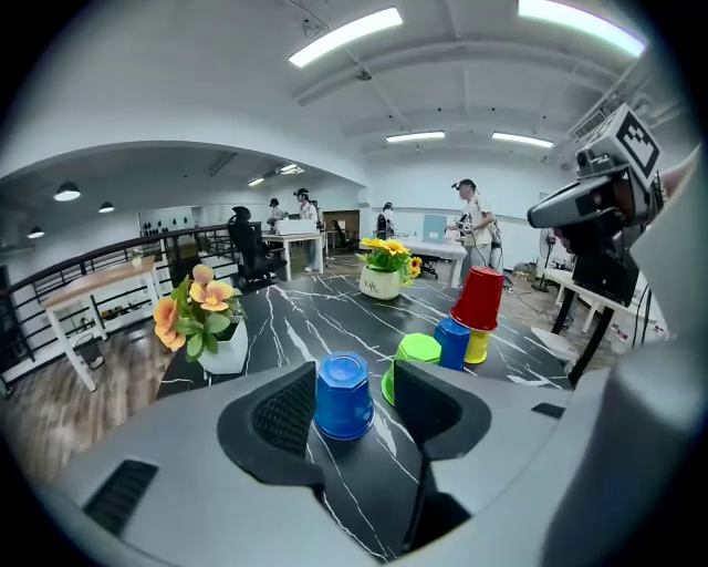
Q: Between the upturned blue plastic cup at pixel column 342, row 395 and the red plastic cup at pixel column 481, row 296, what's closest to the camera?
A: The upturned blue plastic cup
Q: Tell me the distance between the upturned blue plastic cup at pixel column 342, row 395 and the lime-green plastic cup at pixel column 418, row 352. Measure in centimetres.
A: 9.2 centimetres
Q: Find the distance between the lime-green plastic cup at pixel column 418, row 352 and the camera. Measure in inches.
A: 6.5 inches
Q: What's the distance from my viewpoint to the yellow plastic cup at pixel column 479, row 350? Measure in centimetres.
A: 23.3 centimetres
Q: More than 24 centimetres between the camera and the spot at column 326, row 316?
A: Yes
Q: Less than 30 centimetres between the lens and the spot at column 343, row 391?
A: Yes
